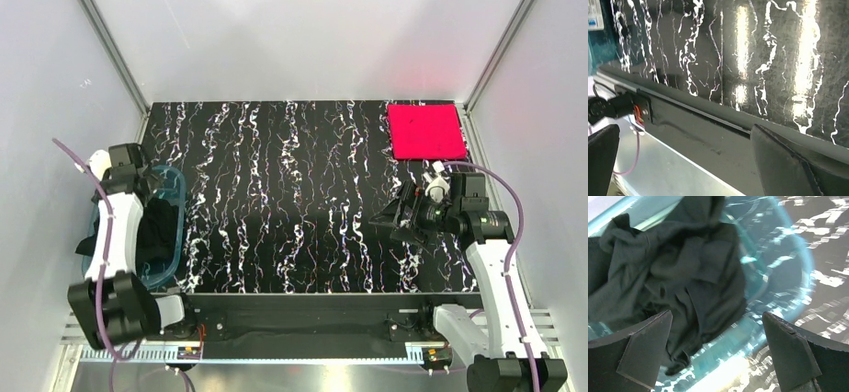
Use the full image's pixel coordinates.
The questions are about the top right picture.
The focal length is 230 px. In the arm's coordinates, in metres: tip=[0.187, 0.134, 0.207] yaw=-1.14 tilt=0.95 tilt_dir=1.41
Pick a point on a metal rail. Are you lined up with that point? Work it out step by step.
Metal rail: at (690, 130)
Where the gripper would land, going straight down: (814, 68)
Gap right in the image: about -0.220 m
Gap up in the image: about -0.181 m
Image right, in the arm's axes = (cos(yaw), sin(yaw)) = (cos(-1.14), sin(-1.14)) = (0.418, -0.909)
Image up, in the arm's axes = (-sin(yaw), cos(yaw)) = (0.909, 0.418)
Move = gap right * image right + gap up * image up = -0.220 * (0.418, -0.909) + (-0.181) * (0.909, 0.418) = (-0.256, 0.124) m
Target = tip + move = (0.187, 0.134) + (-0.256, 0.124) = (-0.069, 0.258) m
Distance to move = sqrt((-0.256)^2 + 0.124^2) = 0.284 m
Lined up (within 0.02 m)? 0.284 >= 0.02, so no
